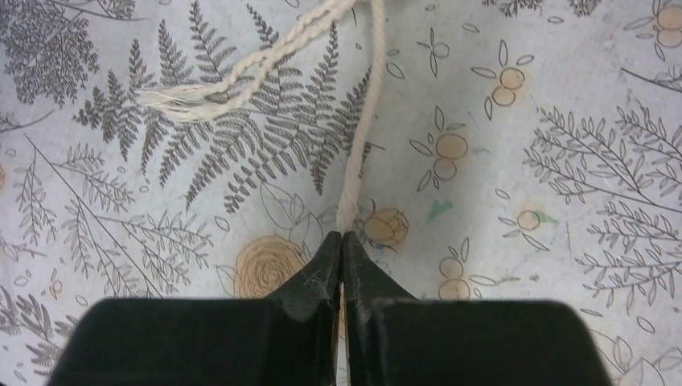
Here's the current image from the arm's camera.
I need the actual distance from pixel (139, 314) to pixel (133, 141), not the on-screen one.
(a) 17.2 centimetres
(b) 4.1 centimetres
(c) 35.4 centimetres
(d) 8.3 centimetres
Answer: (a)
Which is the closer of the two, pixel (139, 314) or pixel (445, 103)?
(a) pixel (445, 103)
(b) pixel (139, 314)
Answer: (b)
which one closer to camera, pixel (295, 287) or pixel (270, 88)?
(a) pixel (270, 88)
(b) pixel (295, 287)
Answer: (b)
